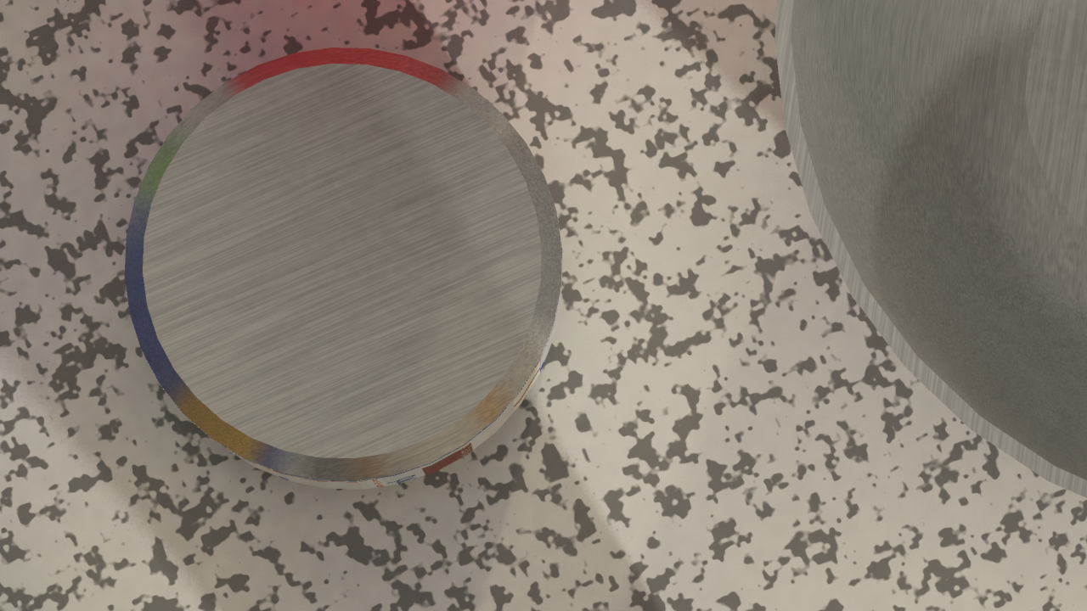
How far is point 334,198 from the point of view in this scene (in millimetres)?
586

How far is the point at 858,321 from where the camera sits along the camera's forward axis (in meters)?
0.619

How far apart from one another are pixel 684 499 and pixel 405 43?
0.110m

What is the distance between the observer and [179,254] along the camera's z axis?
23.03 inches

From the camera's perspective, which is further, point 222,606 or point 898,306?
point 222,606

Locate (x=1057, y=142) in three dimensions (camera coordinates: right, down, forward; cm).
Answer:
(10.5, -3.3, 61.9)

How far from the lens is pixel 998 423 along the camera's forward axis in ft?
1.830

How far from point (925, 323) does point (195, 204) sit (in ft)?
0.466

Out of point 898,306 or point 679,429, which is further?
point 679,429

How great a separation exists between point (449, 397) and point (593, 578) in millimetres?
56

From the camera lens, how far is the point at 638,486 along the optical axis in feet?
2.017

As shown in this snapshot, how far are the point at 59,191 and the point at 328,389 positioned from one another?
8.1 cm

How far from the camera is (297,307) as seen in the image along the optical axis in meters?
0.584

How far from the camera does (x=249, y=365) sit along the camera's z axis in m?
0.582

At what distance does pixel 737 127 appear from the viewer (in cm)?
62.4

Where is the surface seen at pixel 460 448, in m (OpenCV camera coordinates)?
(-0.016, 0.028, 0.588)
